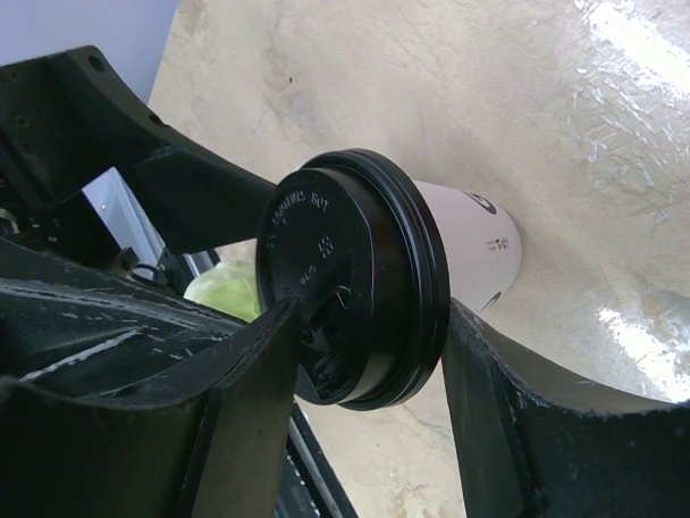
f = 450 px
[INFO] sideways alignment to the white paper cup: 2.0in right.
[INFO] sideways alignment to the lid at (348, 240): 0.2in left.
[INFO] the white paper cup ahead of fingertips along the approach axis: 1.8in.
